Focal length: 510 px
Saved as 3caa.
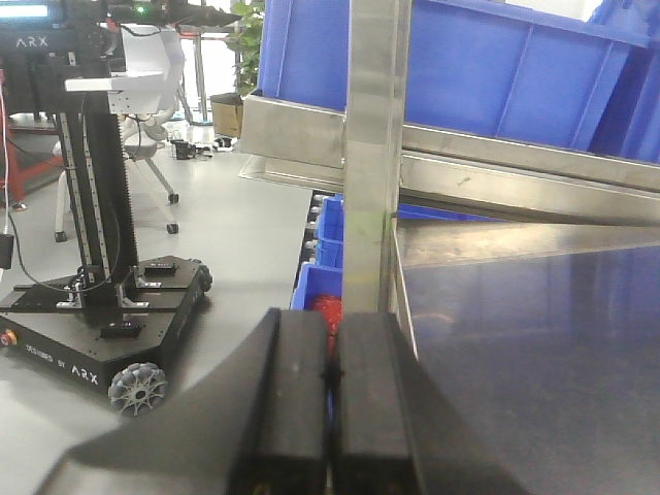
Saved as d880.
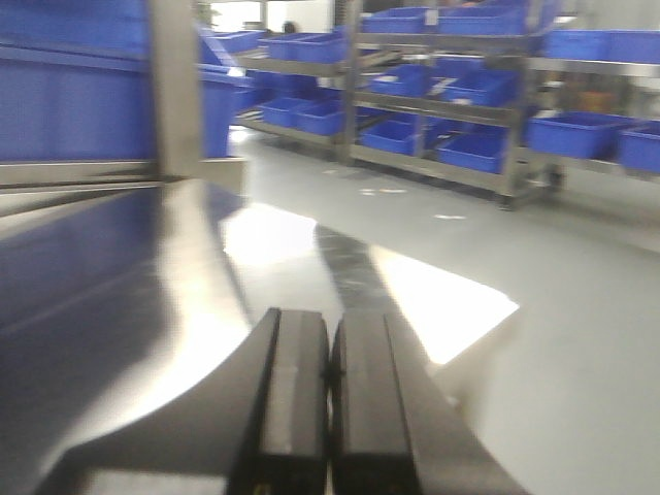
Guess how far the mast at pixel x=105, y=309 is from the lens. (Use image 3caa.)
approx. 1.507 m
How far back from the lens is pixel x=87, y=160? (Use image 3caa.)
approx. 1.350 m
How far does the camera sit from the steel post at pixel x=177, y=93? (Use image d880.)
approx. 0.788 m
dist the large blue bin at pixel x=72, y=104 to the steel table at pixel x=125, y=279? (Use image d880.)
approx. 0.386 m
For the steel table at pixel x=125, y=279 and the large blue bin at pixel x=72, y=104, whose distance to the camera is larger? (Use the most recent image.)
the large blue bin
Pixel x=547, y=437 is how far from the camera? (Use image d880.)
approx. 1.245 m
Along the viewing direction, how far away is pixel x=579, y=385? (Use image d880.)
approx. 1.433 m
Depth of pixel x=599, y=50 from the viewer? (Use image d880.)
approx. 2.415 m
